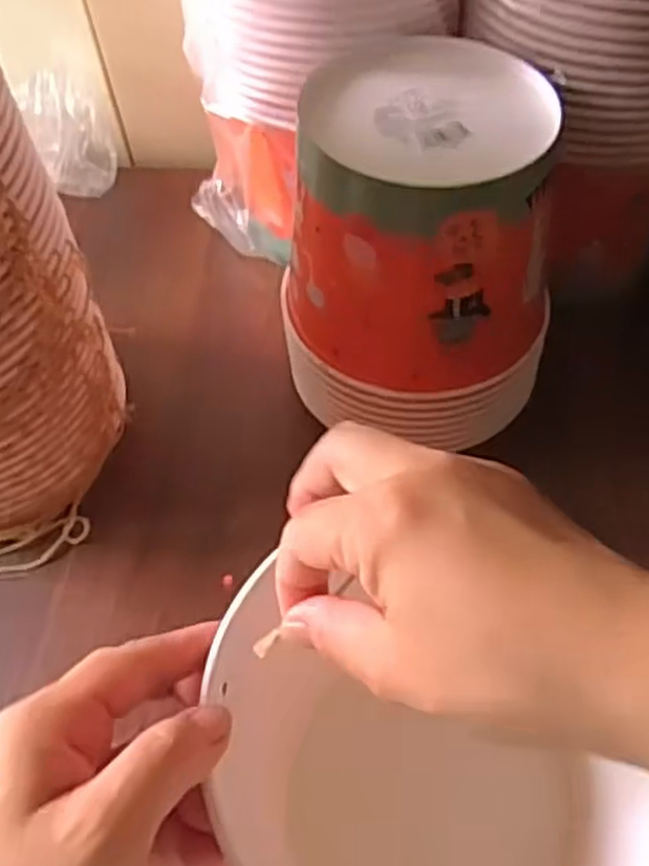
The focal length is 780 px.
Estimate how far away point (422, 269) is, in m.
0.383
